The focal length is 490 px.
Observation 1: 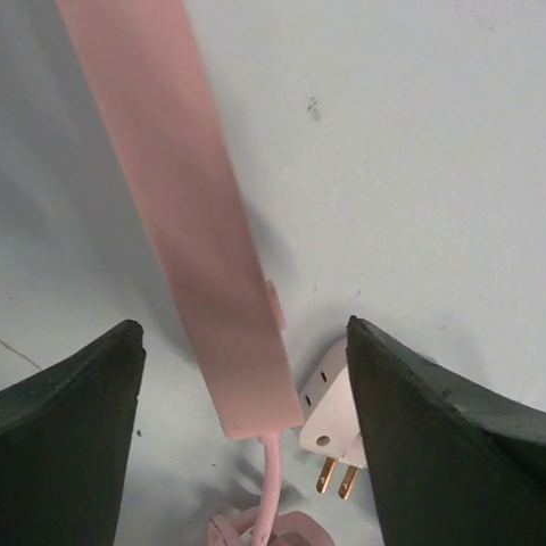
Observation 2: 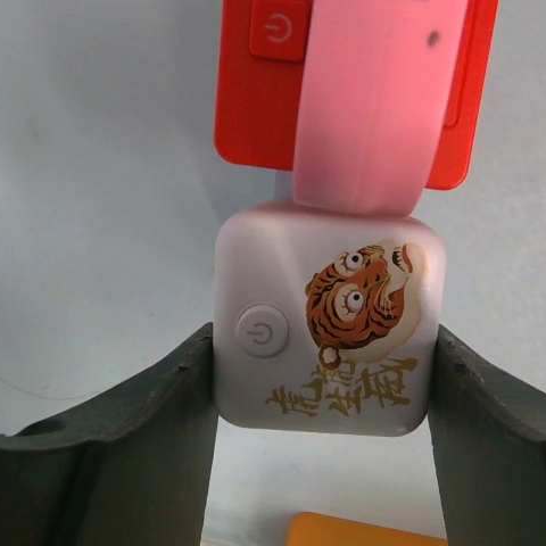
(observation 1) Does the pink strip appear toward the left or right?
left
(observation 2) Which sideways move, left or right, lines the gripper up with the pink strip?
right
